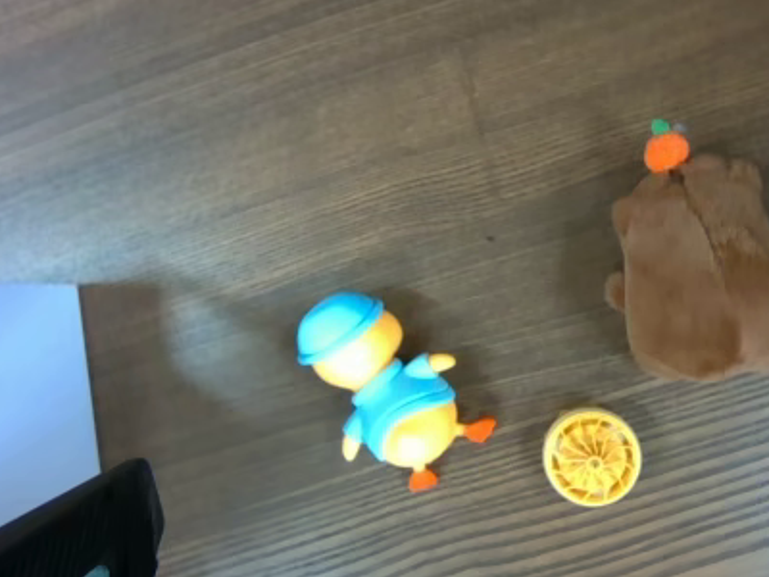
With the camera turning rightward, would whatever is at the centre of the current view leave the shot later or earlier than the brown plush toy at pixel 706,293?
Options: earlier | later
earlier
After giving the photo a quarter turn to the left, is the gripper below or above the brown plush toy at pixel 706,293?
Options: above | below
below
